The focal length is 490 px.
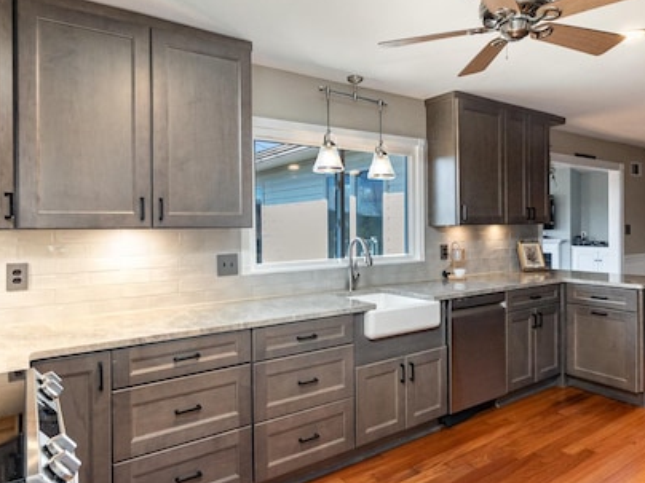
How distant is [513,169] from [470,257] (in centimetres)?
81

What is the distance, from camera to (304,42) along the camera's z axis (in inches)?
104

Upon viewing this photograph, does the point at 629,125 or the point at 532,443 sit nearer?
the point at 532,443

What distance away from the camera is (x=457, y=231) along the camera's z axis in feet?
13.1

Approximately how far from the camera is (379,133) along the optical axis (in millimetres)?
3535

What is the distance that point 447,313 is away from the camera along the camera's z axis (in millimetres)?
3064

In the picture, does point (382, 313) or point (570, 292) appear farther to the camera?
point (570, 292)

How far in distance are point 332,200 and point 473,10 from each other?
157cm

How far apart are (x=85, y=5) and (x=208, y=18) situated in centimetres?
51

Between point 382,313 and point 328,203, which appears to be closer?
point 382,313

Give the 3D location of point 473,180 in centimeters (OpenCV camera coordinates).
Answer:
(116, -46, 370)

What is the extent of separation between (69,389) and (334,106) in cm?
230

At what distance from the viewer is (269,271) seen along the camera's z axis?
3.04 meters

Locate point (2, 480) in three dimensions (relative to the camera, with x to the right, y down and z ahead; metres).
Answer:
(-0.57, 0.43, 0.91)

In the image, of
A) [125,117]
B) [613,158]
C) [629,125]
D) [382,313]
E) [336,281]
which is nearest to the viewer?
[125,117]

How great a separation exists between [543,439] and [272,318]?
192 cm

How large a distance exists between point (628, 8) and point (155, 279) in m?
2.67

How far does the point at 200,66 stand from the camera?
246cm

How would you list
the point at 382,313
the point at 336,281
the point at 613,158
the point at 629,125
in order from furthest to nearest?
the point at 613,158, the point at 629,125, the point at 336,281, the point at 382,313

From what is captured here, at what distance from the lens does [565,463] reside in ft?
8.75

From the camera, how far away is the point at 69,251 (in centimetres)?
244

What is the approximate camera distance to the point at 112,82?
2.23m

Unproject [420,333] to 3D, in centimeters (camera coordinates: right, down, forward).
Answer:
(60, 56, 293)
